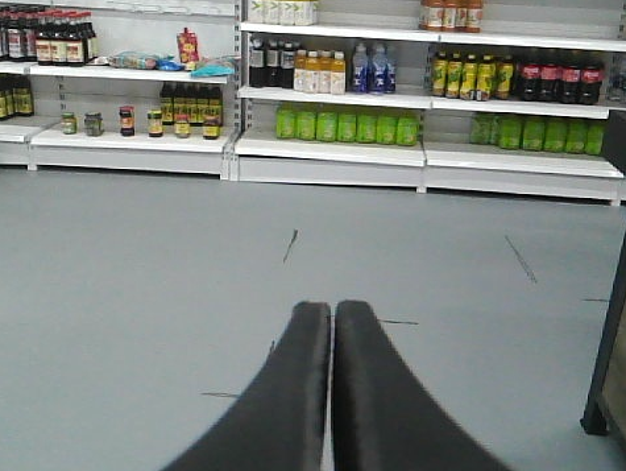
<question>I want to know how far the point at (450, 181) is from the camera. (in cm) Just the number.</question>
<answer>297.6</answer>
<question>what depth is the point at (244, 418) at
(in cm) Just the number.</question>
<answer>7.3</answer>
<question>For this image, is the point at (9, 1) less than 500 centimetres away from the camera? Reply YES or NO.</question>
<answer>YES.</answer>
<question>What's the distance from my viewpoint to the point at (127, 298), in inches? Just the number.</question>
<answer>80.6</answer>
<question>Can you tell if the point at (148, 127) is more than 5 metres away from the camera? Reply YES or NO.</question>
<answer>NO.</answer>
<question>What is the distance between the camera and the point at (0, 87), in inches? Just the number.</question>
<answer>125.5</answer>
